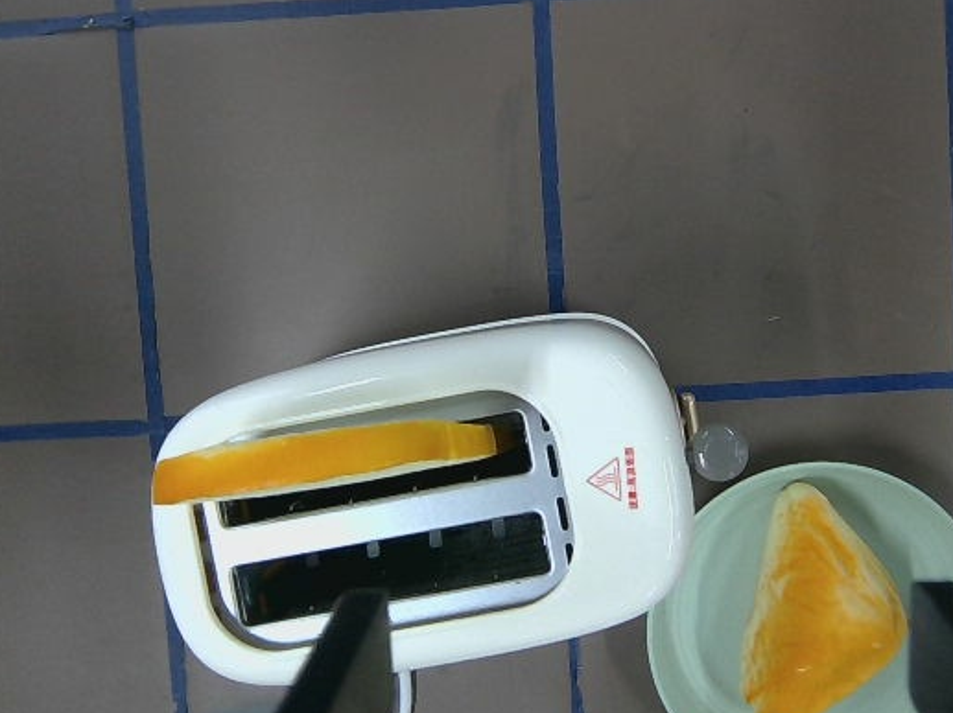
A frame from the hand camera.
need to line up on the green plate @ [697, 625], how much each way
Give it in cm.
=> right 6, down 17
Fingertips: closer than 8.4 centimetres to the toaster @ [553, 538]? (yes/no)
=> No.
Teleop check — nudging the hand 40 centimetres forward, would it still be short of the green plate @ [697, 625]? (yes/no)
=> No.
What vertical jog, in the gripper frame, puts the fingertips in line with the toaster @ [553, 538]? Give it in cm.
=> down 6
